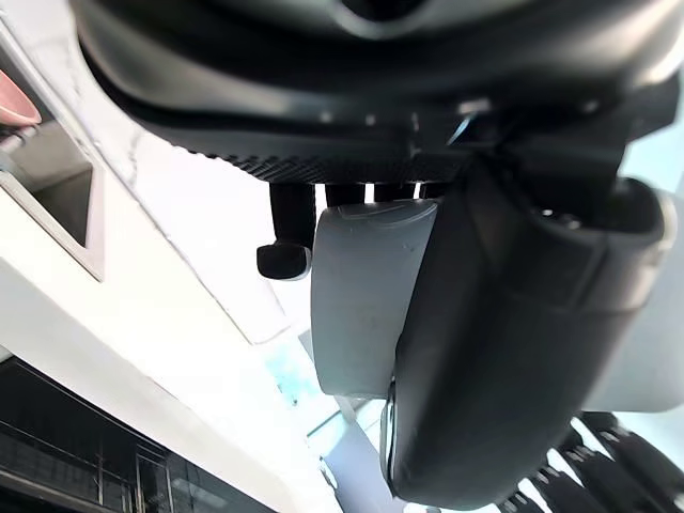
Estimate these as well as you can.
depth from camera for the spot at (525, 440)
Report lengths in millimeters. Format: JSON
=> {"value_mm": 63}
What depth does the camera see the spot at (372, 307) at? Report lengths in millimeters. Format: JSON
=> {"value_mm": 91}
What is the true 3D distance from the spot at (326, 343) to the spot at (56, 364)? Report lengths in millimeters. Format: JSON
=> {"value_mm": 255}
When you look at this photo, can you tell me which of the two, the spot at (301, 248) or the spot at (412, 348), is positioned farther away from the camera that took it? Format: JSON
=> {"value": "spot at (301, 248)"}
